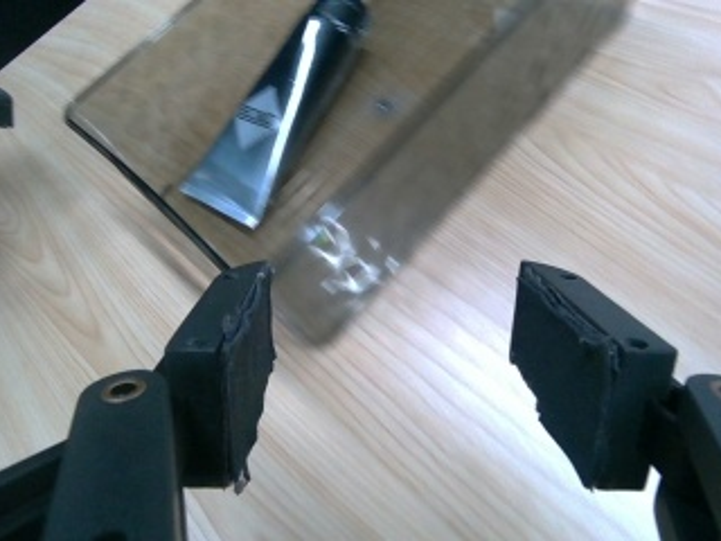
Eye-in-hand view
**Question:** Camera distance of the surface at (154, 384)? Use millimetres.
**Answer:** 67

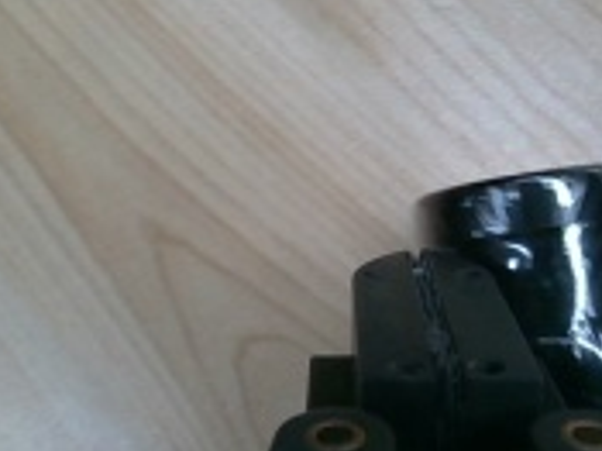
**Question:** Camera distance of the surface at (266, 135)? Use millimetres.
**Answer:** 154

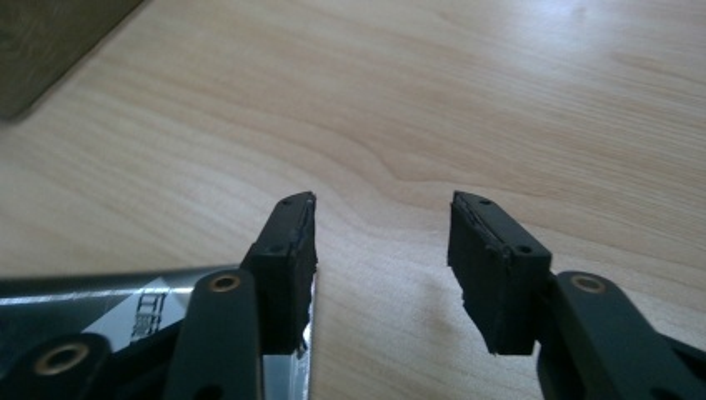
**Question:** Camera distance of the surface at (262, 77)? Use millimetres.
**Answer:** 199

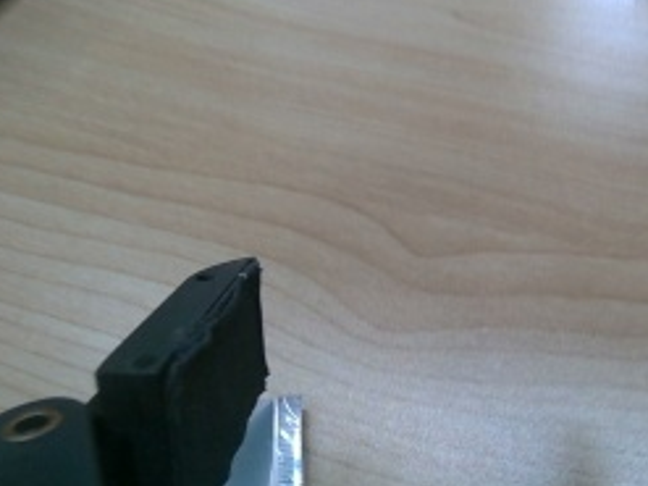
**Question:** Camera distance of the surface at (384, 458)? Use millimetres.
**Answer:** 133

